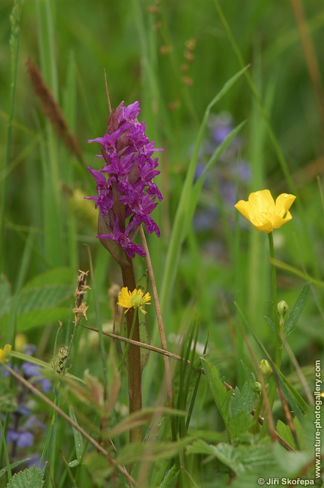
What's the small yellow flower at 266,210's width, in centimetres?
2.2 cm, roughly.

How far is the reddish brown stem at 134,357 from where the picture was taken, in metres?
Looks like 0.395 m.

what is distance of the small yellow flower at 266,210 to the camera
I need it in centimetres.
About 40.1 cm.

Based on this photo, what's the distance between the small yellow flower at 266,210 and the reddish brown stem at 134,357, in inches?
roughly 3.4 in

